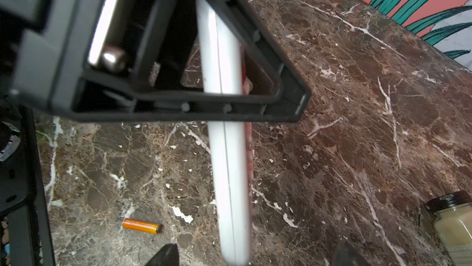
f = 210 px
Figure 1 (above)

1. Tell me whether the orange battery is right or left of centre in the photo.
left
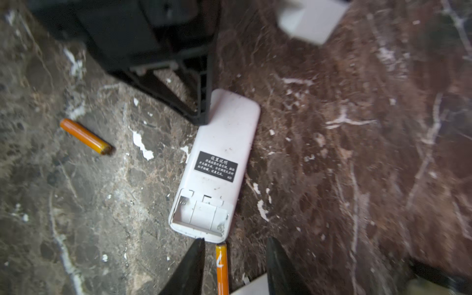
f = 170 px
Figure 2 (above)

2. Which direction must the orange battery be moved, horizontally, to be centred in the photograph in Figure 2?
right
